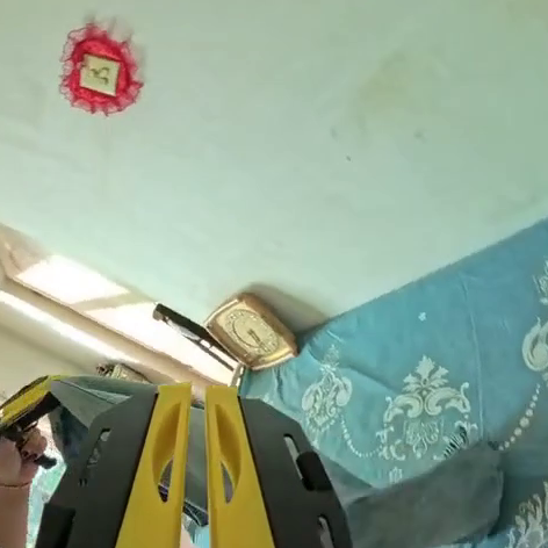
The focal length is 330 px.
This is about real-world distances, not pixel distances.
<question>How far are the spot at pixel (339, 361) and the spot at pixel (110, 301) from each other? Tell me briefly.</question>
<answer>Somewhere around 1.66m.</answer>
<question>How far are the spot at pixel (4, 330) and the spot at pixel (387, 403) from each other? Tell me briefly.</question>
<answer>Somewhere around 4.04m.</answer>
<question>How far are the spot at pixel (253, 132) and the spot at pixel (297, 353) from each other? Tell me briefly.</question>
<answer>Somewhere around 1.01m.</answer>
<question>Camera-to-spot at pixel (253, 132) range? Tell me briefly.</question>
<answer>0.98m.</answer>
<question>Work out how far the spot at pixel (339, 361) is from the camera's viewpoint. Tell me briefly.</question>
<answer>Maybe 1.30m.</answer>
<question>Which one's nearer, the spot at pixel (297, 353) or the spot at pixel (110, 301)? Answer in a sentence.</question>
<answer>That would be the spot at pixel (297, 353).</answer>
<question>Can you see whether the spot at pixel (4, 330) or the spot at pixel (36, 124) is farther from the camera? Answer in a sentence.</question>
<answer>The more distant is the spot at pixel (4, 330).</answer>
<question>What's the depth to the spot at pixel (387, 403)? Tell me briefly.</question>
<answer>Approximately 0.97m.</answer>
